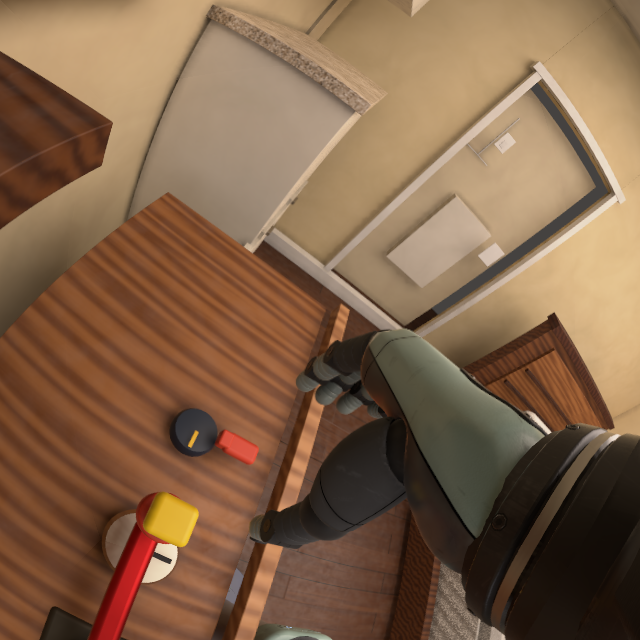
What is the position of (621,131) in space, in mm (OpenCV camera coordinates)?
(1895, -1184, 1152)

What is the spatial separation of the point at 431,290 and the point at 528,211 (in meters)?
1.021

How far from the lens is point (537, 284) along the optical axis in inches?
81.84

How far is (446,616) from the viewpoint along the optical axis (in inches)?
43.54

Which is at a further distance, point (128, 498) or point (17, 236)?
point (17, 236)

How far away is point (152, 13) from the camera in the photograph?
410 mm

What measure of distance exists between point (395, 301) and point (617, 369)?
255.8 centimetres

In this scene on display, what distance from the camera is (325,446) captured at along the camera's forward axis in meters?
1.745

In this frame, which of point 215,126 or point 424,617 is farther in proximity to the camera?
point 424,617

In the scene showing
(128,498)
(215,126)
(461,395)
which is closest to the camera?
(461,395)

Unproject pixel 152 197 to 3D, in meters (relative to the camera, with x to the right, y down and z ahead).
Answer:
(-0.615, -0.450, 1.026)

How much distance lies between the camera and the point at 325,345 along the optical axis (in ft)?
2.352

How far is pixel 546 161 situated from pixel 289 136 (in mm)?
1867

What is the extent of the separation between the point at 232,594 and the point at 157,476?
0.996 m

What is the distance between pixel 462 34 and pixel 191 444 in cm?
212.7

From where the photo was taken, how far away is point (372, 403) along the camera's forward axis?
8.43 inches

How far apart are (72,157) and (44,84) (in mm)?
111

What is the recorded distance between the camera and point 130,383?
17.52 inches

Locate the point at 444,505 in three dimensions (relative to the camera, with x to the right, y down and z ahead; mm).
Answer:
(29, 44, 64)

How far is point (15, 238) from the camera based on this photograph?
20.78 inches

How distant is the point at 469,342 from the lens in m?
2.626

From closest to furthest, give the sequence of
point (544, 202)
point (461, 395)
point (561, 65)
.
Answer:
point (461, 395) → point (561, 65) → point (544, 202)

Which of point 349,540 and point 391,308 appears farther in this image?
point 391,308
